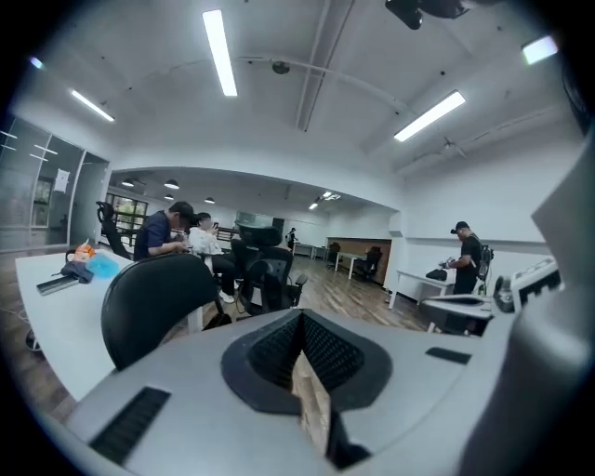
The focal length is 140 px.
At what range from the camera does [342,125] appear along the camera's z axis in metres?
2.568

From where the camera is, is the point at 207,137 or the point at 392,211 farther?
the point at 392,211

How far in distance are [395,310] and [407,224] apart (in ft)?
7.182

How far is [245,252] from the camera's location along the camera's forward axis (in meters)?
1.013

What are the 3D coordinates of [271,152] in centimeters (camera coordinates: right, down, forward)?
(-64.0, -196.9, 283.3)

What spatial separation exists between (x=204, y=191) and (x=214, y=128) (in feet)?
10.890

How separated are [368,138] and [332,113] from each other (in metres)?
1.087

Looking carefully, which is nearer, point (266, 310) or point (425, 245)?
point (266, 310)

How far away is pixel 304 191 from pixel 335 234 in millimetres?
2287

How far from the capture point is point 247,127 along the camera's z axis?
269.0 centimetres

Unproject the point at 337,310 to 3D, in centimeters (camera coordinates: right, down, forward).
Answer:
(64.5, 118.8, 218.5)

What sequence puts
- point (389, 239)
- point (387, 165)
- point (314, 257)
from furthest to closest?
point (314, 257)
point (389, 239)
point (387, 165)

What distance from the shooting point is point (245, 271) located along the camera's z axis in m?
1.126

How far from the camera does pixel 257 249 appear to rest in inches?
37.64

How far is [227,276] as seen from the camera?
6.076 feet

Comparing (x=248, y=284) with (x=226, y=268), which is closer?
(x=248, y=284)

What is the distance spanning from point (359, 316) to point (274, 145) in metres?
3.800

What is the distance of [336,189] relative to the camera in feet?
9.898

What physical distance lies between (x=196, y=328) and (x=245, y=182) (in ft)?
19.026

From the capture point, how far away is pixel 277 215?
574.9 cm

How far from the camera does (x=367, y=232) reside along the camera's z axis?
16.339ft

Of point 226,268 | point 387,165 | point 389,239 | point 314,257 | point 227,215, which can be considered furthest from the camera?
point 314,257

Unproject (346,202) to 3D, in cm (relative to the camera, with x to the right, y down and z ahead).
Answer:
(211.5, -169.6, 609.3)
